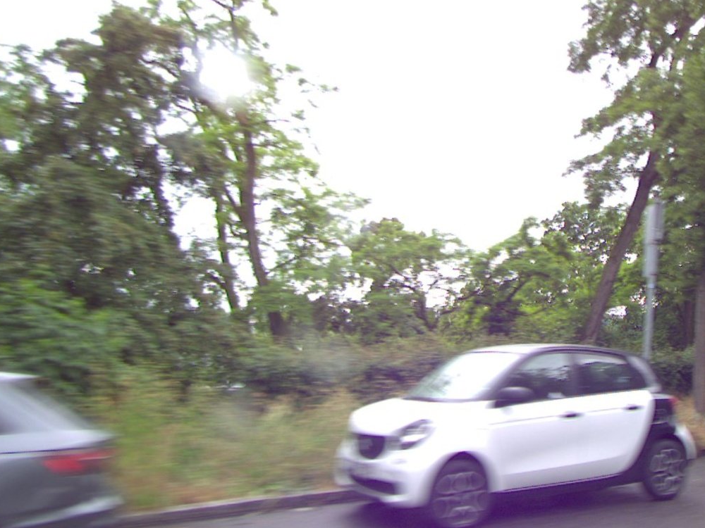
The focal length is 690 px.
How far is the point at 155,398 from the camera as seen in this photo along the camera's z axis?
7723mm

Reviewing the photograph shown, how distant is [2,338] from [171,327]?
9.60 feet

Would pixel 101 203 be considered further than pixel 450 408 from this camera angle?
Yes

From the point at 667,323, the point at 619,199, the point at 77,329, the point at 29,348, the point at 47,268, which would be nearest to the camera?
the point at 29,348

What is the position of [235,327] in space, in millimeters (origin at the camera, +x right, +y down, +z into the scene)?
(-2219, 1199, 13772)

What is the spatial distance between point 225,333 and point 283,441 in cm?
537

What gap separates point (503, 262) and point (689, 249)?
5.63 meters

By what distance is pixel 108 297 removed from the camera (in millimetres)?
14543

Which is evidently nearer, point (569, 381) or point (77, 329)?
point (569, 381)

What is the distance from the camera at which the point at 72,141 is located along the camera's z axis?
1365 centimetres

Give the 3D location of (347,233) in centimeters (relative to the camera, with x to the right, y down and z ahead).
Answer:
(-8, -84, 2061)

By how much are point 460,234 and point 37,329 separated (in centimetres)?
1111

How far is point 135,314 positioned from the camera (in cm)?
1276

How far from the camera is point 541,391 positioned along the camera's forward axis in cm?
608

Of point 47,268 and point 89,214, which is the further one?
point 89,214

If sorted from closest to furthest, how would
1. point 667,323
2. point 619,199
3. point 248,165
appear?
point 248,165 → point 619,199 → point 667,323

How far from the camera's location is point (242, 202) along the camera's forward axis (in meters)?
17.3

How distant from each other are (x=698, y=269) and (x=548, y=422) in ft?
24.2

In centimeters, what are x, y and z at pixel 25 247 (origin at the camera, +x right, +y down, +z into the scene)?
(-508, -22, 1171)

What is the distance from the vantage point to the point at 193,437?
733 centimetres

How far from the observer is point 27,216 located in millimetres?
11800

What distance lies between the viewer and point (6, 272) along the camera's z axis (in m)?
11.6

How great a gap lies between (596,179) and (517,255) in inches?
106
